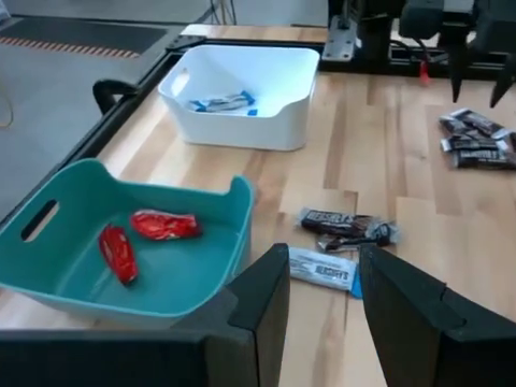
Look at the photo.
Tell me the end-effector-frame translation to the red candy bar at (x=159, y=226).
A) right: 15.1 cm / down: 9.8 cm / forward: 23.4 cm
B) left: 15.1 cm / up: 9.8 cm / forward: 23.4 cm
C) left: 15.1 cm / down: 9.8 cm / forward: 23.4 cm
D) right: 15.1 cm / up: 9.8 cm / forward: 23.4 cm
C
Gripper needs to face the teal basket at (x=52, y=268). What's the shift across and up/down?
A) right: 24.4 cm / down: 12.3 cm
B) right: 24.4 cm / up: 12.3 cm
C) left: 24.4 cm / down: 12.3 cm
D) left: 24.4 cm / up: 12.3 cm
C
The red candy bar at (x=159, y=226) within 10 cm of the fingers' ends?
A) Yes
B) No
B
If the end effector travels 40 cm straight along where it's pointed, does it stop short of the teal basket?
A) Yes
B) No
B
